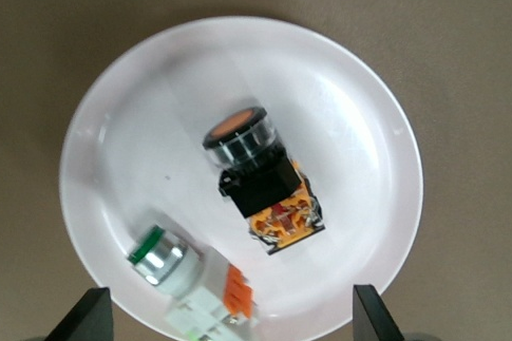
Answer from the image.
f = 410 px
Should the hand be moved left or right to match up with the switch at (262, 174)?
right
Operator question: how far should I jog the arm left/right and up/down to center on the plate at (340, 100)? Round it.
right 0.05 m; up 0.08 m
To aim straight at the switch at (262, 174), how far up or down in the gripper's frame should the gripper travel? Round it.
up 0.04 m
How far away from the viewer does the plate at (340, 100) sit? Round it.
roughly 0.21 m
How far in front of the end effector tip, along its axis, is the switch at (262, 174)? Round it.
roughly 0.03 m
